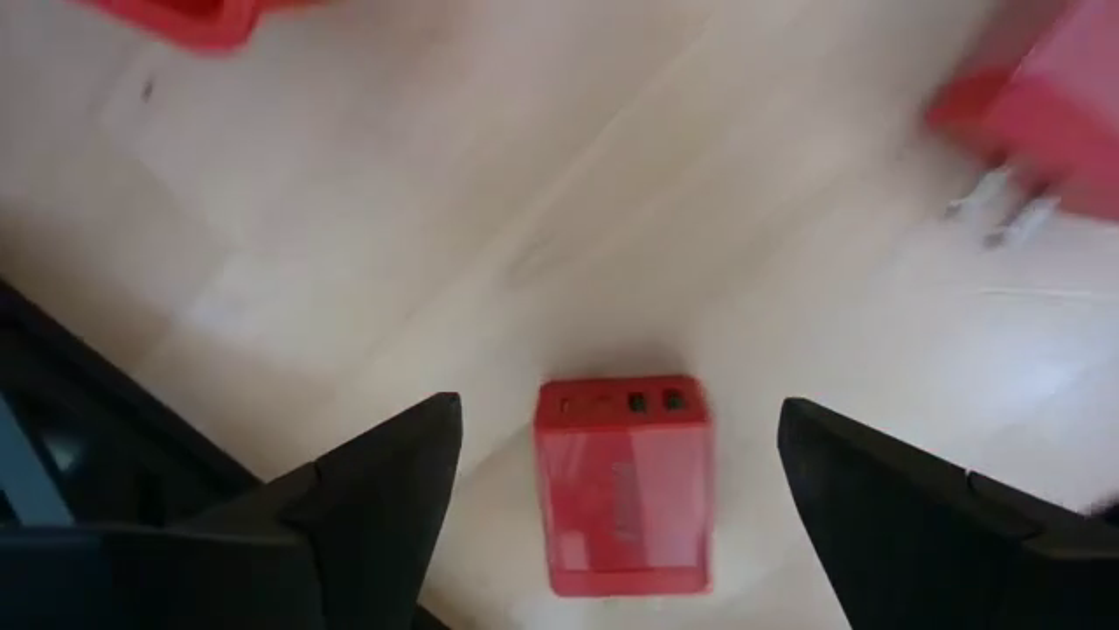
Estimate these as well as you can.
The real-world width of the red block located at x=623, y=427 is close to 0.044 metres.
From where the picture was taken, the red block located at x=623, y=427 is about 0.141 metres away.
